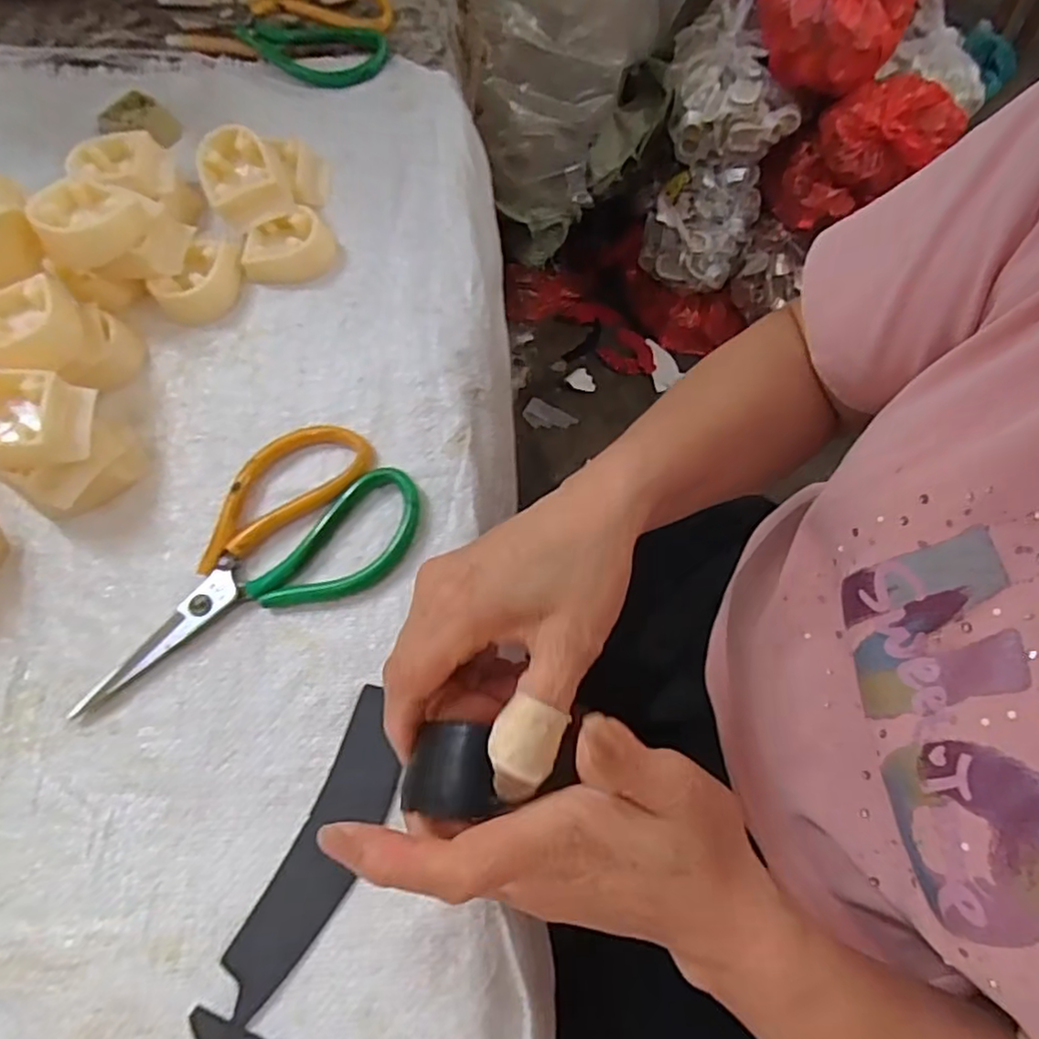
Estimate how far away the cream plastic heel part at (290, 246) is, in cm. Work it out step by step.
Opposite edges: (241, 251), (340, 250)
Physical size ≈ 6.4 cm
Size in the image = √((340 - 241)² + (251 - 250)²) = 99 px
Focal length ≈ 660 px
Depth = focal length · physical size / size in the image = 660 · 6.4 / 99 = 42.7 cm
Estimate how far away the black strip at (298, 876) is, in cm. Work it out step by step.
Opposite edges: (384, 732), (231, 1021)
Physical size ≈ 15.4 cm
Size in the image = √((384 - 231)² + (1021 - 732)²) = 327 px
Depth = focal length · physical size / size in the image = 660 · 15.4 / 327 = 31.1 cm
